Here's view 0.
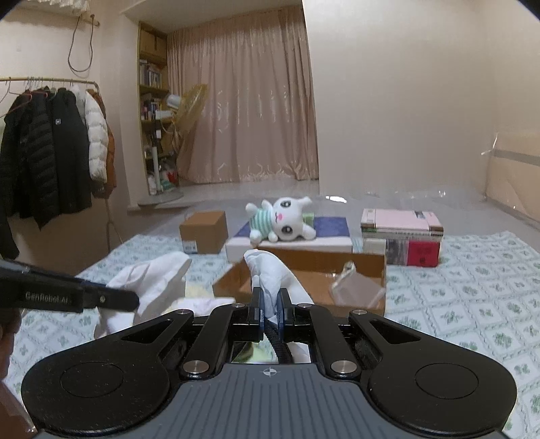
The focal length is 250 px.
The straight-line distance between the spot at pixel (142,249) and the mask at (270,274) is 85.2 cm.
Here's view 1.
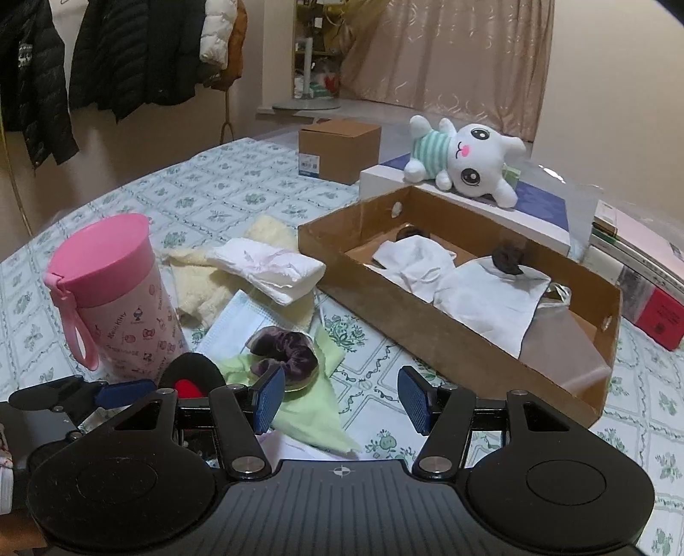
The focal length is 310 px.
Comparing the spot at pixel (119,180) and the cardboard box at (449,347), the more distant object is the spot at pixel (119,180).
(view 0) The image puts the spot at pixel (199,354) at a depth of 6.2 cm.
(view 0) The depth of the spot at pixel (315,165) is 208.8 cm.
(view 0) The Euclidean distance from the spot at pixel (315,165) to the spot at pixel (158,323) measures 214.4 cm.
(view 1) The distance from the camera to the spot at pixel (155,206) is 51.2 cm.
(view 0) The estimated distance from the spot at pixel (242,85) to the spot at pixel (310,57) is 100.4 cm.
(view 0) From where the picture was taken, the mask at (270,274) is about 14.7 cm away.
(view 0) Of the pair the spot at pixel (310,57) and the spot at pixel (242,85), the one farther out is the spot at pixel (242,85).
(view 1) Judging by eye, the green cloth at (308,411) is 22.9 cm from the camera.
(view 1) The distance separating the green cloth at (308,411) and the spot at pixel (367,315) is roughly 11.7 cm.
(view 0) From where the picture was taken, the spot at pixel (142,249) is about 85.6 cm away.
